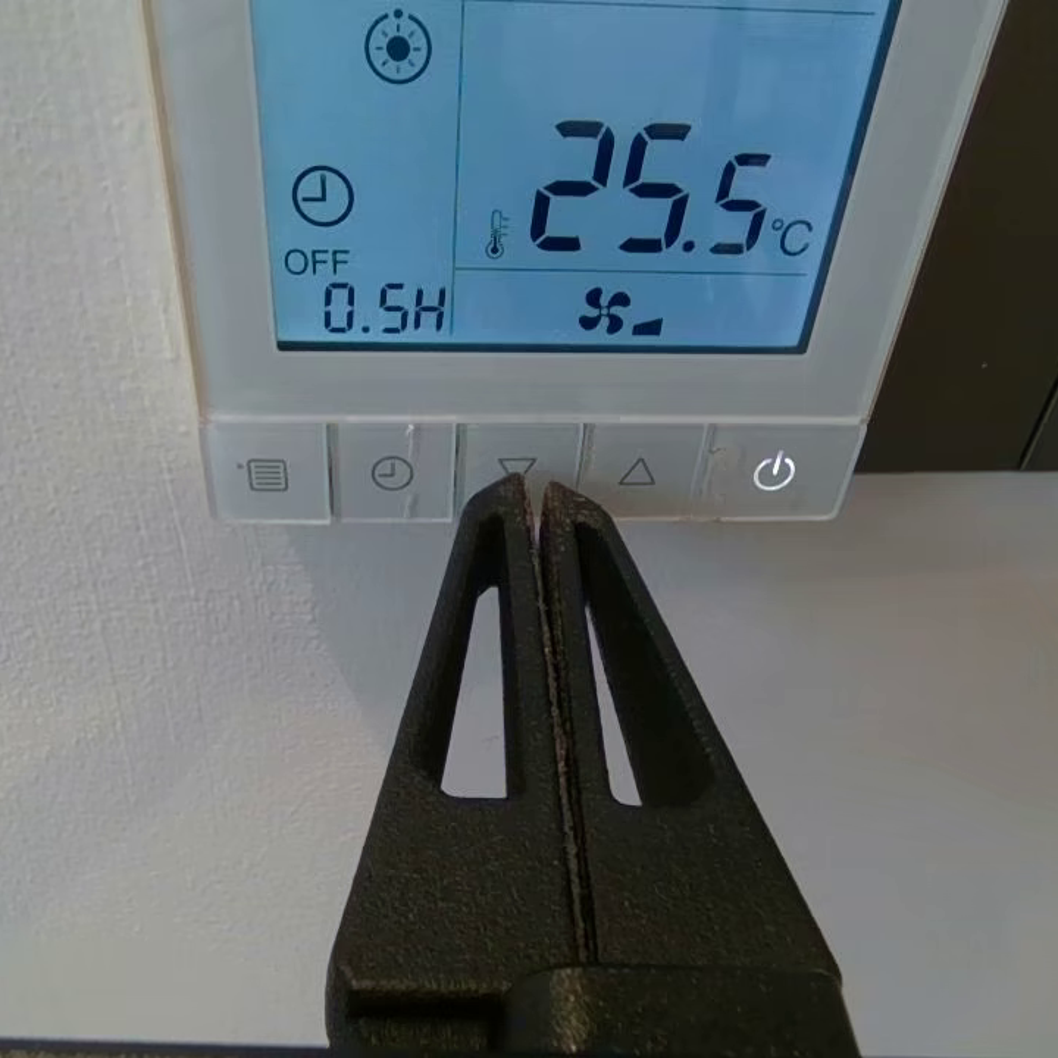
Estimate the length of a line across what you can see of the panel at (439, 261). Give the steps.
Real size ≈ 8.1 cm
Edges: (178, 261), (920, 261)
Apparent size = 920 − 178 = 742 px
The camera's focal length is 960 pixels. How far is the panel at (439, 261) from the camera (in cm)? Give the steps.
Depth = focal length × real size ÷ apparent size = 960 × 8.1 ÷ 742 = 10.5 cm
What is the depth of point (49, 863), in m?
0.18
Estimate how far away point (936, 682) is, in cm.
17.0
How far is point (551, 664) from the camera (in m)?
0.10
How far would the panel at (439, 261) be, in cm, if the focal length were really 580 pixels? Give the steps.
Depth = focal length × real size ÷ apparent size = 580 × 8.1 ÷ 742 = 6.3 cm
